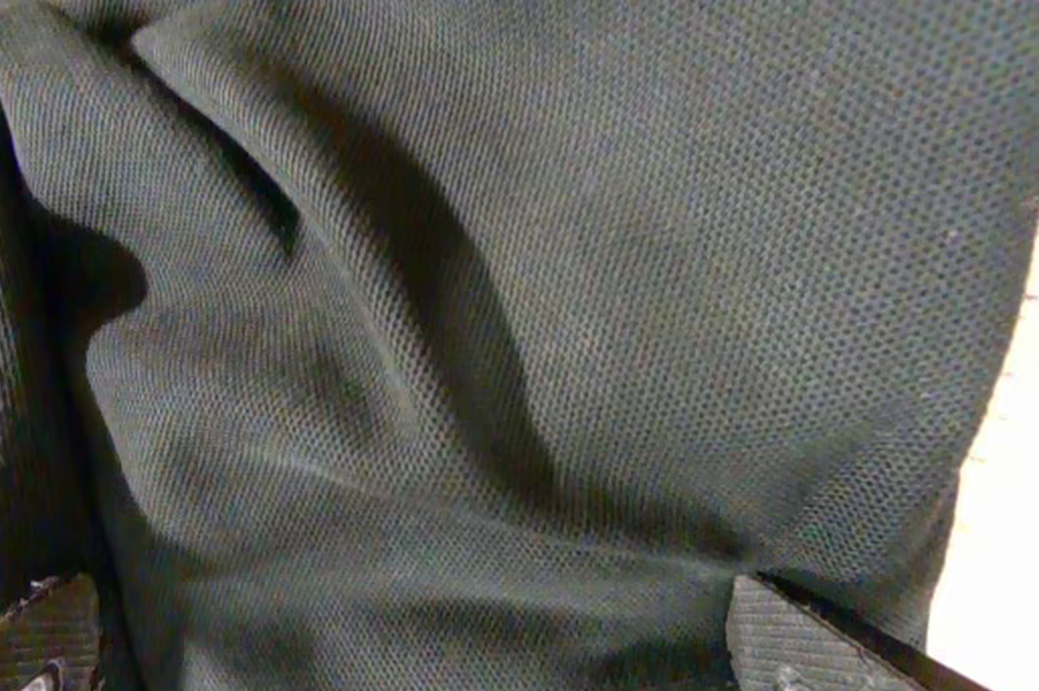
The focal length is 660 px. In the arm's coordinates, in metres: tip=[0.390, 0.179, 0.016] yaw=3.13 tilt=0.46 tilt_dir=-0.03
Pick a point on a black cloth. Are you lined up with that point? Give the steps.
Black cloth: pixel (411, 324)
Spot straight below the gripper: (442, 582)
Gap right in the picture ~ -0.007 m
Gap up in the picture ~ 0.039 m
Picture right, in the arm's axes = (cos(yaw), sin(yaw)) = (cos(3.13), sin(3.13)) = (-1.000, 0.012)
Picture up, in the arm's axes = (-sin(yaw), cos(yaw)) = (-0.012, -1.000)
Move = gap right * picture right + gap up * picture up = -0.007 * (-1.000, 0.012) + 0.039 * (-0.012, -1.000) = (0.007, -0.039) m
New position = tip + move = (0.390, 0.179) + (0.007, -0.039) = (0.397, 0.140) m
Length of the move = sqrt(0.007**2 + (-0.039)**2) = 0.040 m
Lined up (within 0.02 m)? 0.040 >= 0.02, so no
